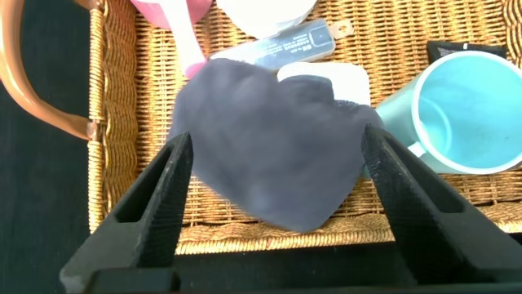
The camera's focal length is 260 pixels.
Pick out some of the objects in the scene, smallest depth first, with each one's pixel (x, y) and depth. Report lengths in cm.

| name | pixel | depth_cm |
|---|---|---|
| light blue mug | [462, 114] | 21.5 |
| black packet | [436, 50] | 26.5 |
| wicker basket | [135, 77] | 26.6 |

